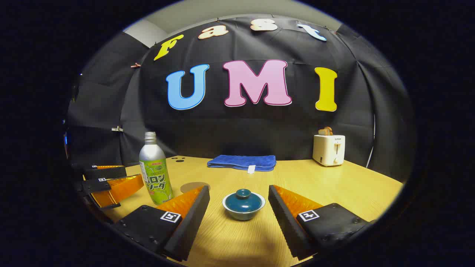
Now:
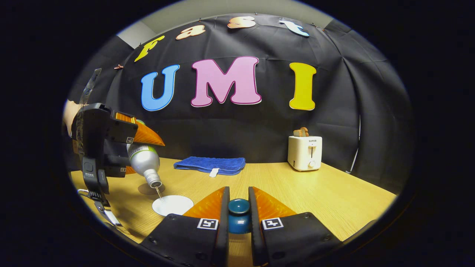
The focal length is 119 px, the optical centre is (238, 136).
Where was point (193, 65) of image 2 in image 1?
[224, 65]
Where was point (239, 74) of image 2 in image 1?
[270, 77]
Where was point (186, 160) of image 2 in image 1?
[219, 159]
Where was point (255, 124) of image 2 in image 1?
[286, 124]
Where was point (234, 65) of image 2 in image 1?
[265, 67]
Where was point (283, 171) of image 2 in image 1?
[312, 166]
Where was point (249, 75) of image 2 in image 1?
[280, 78]
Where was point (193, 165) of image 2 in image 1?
[229, 163]
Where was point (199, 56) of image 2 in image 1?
[229, 57]
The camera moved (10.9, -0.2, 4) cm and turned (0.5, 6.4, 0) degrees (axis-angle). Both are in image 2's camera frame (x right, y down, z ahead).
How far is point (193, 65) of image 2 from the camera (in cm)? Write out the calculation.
Same point in image 1: (224, 65)
Lens distortion: too large to triangulate
Depth: about 53.8 cm
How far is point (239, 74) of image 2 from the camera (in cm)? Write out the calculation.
Same point in image 1: (270, 77)
Lens distortion: too large to triangulate
Depth: about 54.5 cm
